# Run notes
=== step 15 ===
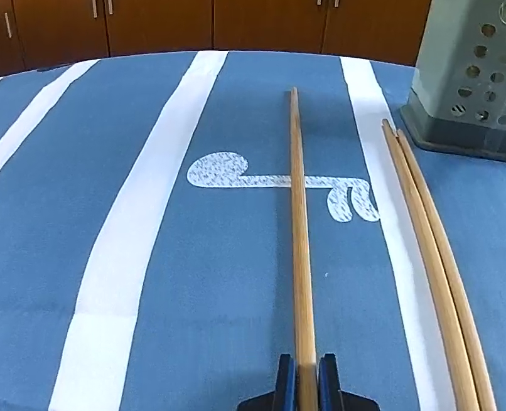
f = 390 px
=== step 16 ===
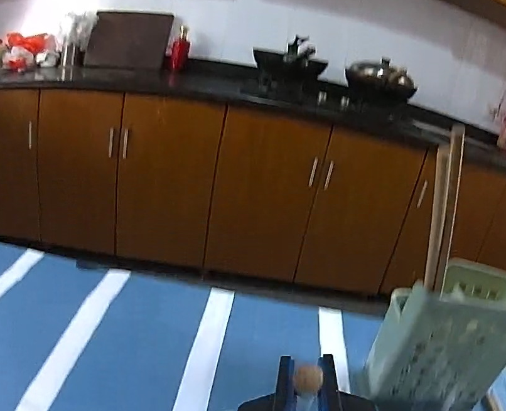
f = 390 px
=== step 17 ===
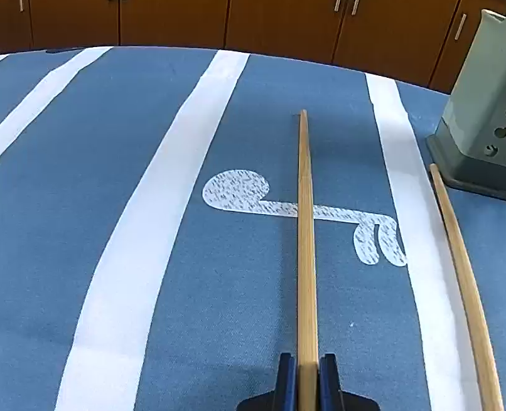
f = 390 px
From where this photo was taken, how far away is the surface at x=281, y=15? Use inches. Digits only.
46.3
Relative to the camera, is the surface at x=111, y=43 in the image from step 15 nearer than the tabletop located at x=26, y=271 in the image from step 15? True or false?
false
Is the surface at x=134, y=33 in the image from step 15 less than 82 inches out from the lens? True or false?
true
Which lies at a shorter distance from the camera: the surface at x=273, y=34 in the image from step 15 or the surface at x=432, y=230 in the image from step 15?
surface at x=432, y=230 in the image from step 15
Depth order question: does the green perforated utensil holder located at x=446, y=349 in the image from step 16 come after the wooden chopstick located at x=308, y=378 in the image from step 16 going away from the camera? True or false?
true
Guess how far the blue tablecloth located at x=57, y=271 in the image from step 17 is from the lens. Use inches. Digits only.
5.7
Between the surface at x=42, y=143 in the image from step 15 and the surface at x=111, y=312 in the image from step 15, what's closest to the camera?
surface at x=111, y=312 in the image from step 15
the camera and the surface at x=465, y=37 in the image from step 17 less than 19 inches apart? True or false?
false
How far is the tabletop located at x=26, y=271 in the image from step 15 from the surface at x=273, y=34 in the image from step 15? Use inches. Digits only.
49.6
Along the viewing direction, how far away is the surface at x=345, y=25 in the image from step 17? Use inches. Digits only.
46.4
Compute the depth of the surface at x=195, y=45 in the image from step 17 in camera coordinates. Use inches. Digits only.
49.5
